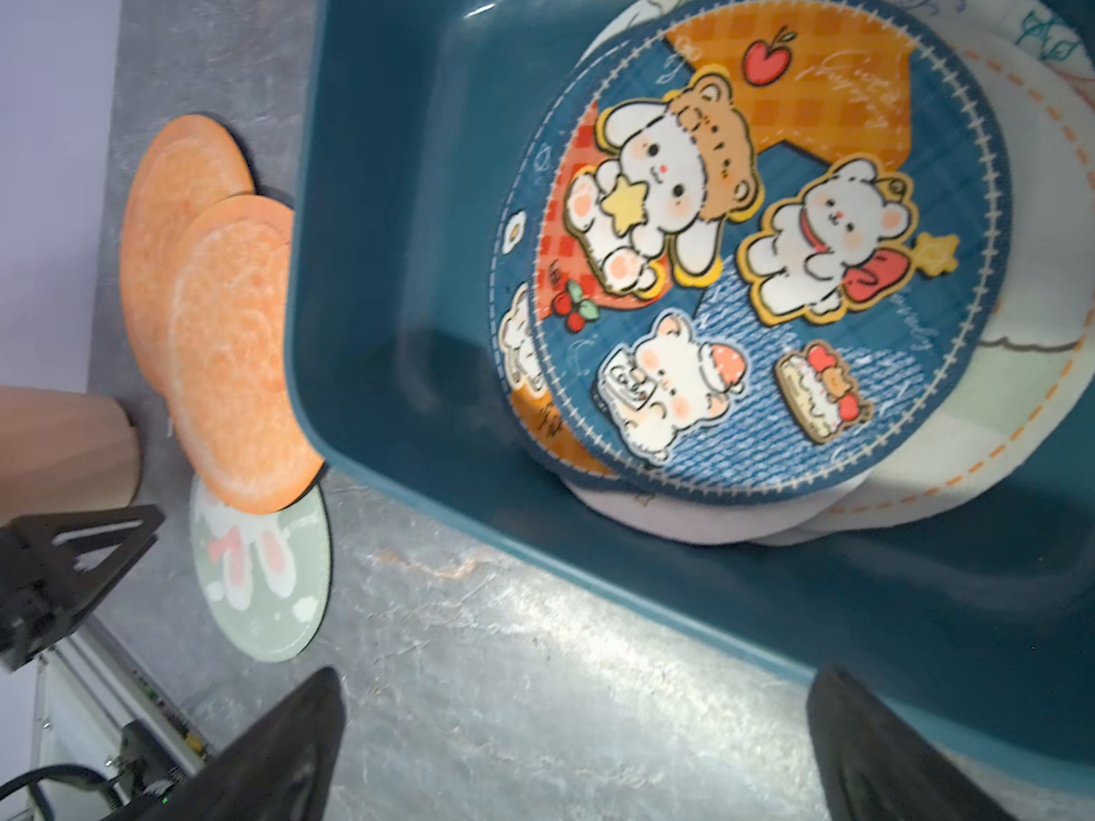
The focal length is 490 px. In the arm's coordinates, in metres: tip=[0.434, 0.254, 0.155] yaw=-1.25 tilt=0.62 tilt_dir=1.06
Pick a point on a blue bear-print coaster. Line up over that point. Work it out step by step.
Blue bear-print coaster: at (748, 246)
Spot straight below the gripper: (687, 564)
Error right in the picture: about 0.019 m
Error up in the picture: about 0.111 m
Picture right, in the arm's axes = (cos(yaw), sin(yaw)) = (cos(-1.25), sin(-1.25)) = (0.315, -0.949)
Picture up, in the arm's axes = (-sin(yaw), cos(yaw)) = (0.949, 0.315)
Move = error right * picture right + error up * picture up = 0.019 * (0.315, -0.949) + 0.111 * (0.949, 0.315) = (0.111, 0.017) m
Goal = tip + move = (0.434, 0.254) + (0.111, 0.017) = (0.545, 0.271) m
Length of the move = sqrt(0.111^2 + 0.017^2) = 0.112 m
Lined up before moving (within 0.02 m)? 0.112 >= 0.02, so no
